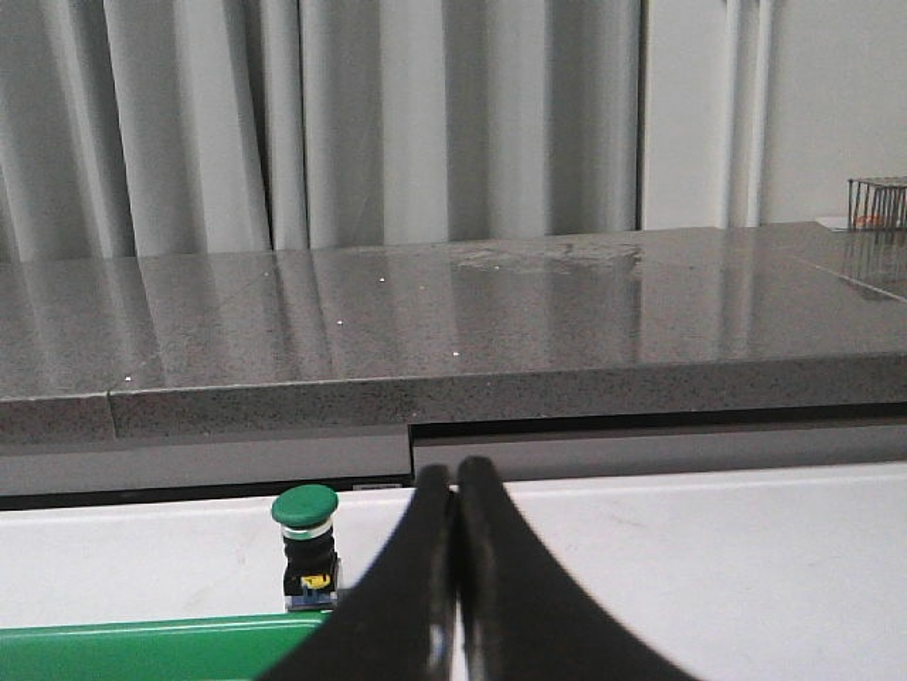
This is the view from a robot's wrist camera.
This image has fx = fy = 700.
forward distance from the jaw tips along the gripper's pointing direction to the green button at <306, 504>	243 millimetres
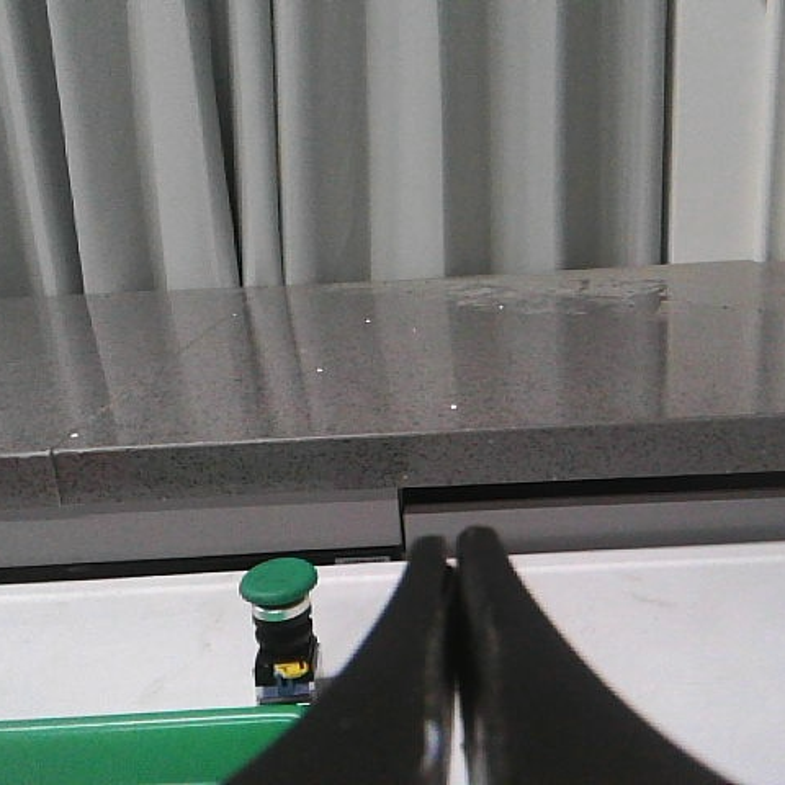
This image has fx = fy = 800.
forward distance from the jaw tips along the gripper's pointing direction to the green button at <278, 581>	242 millimetres
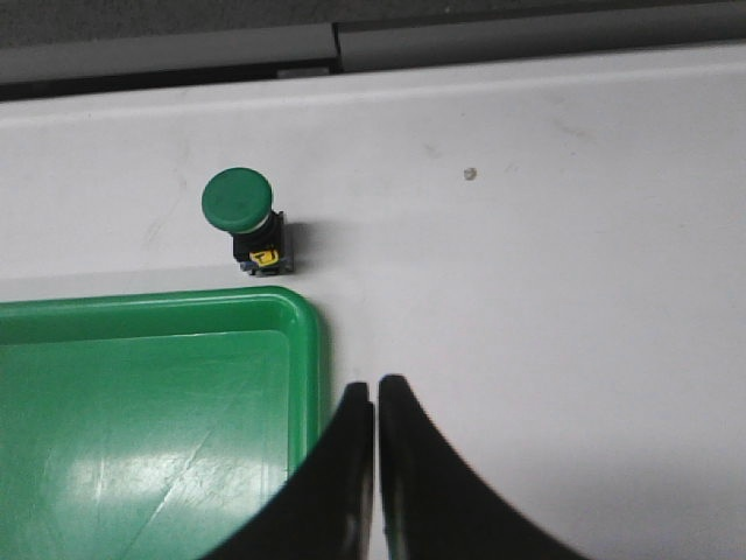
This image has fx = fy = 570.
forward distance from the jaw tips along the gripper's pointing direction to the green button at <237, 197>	201 millimetres
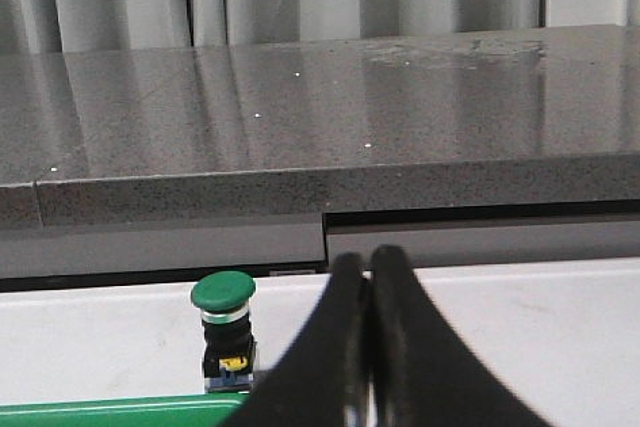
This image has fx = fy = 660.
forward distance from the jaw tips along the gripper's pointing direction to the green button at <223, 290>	241 millimetres
